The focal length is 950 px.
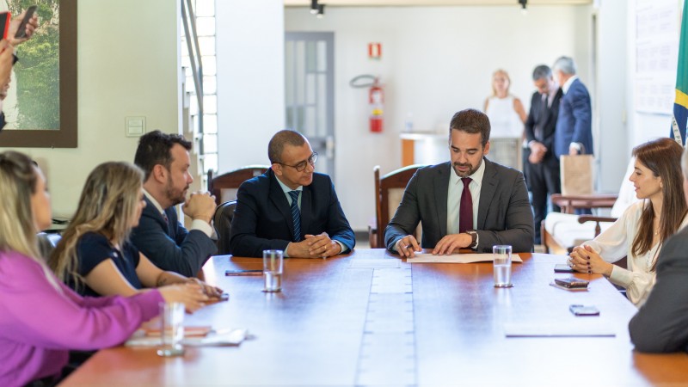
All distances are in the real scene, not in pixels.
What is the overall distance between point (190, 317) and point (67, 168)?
3310 mm

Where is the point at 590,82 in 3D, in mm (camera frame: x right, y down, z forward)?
(2681, -1212, 10352)

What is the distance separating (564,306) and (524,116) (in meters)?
7.27

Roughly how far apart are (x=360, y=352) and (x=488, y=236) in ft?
5.66

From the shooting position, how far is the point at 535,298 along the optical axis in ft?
9.77

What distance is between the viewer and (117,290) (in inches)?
107

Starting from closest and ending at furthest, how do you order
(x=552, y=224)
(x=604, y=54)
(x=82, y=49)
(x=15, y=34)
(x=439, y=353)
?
(x=439, y=353), (x=15, y=34), (x=82, y=49), (x=552, y=224), (x=604, y=54)

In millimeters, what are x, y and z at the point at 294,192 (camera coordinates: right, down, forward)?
(-220, -6, 4238)

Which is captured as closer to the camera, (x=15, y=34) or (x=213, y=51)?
(x=15, y=34)

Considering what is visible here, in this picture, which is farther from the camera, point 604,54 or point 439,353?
point 604,54

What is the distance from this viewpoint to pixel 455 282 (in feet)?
10.6

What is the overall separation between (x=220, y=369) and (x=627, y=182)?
505 centimetres

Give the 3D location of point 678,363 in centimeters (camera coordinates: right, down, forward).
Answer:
(79, 40, 225)

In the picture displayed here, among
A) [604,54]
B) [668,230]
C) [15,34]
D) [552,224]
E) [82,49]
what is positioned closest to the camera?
[668,230]

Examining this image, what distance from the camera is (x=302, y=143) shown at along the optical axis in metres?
4.07

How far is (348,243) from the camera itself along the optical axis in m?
4.09

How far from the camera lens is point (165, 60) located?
18.8 feet

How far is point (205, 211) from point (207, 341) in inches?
49.4

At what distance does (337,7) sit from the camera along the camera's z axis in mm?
10398

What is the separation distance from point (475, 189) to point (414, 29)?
6.55 m

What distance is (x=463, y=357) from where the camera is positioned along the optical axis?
88.7 inches

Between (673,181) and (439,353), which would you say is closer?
(439,353)

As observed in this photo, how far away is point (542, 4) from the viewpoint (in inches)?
397
